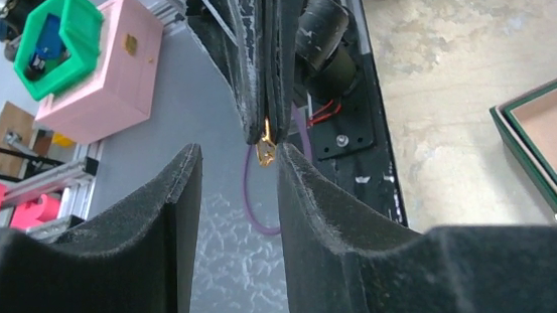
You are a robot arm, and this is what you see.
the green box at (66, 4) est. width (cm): 17.4
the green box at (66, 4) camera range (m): 0.720
